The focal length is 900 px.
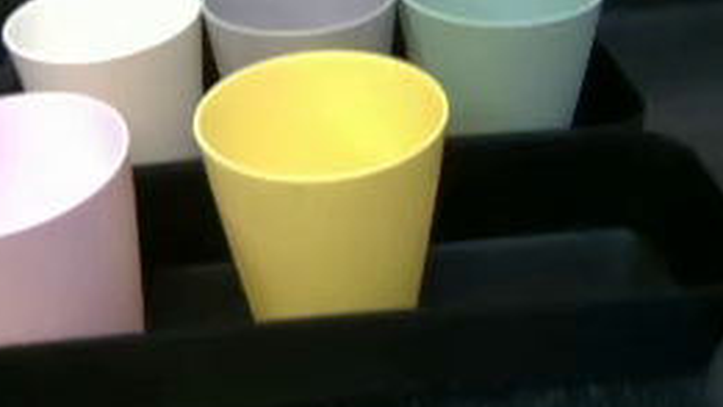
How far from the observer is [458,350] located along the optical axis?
0.976ft

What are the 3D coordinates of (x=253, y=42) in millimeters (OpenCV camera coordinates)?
(-44, -65, 360)

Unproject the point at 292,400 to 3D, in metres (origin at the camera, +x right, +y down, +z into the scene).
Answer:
(-0.024, 0.066, 0.306)

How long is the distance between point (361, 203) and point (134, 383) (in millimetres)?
96

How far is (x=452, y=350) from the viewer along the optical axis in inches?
11.70

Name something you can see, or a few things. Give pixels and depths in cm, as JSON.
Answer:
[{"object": "tray", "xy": [641, 264], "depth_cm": 36.7}]

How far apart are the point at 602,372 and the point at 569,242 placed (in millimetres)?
81

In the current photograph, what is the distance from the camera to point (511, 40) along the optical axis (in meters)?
0.359

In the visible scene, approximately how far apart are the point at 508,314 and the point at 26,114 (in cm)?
18.7

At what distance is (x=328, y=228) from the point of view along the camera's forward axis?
28.4cm

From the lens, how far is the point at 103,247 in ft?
0.937

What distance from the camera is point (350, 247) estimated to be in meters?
0.293

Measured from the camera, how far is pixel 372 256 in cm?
29.9

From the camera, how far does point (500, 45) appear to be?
36.1cm

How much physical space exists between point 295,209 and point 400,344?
5.7 centimetres
